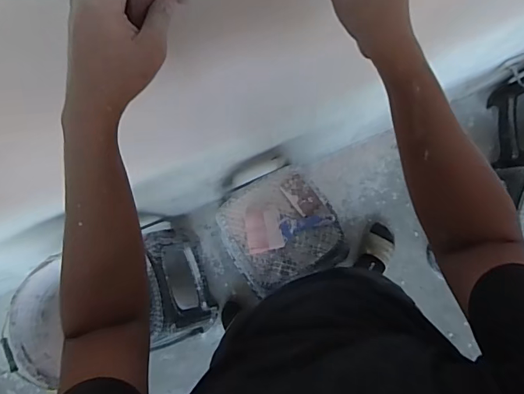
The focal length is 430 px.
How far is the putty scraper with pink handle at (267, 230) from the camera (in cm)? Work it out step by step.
Edge pixels: (254, 207), (263, 253)
True size ≈ 12.0 cm
Size in pixels = √((263 - 254)² + (253 - 207)²) = 47 px
Depth = focal length × true size / size in pixels = 430 × 12.0 / 47 = 109.8 cm
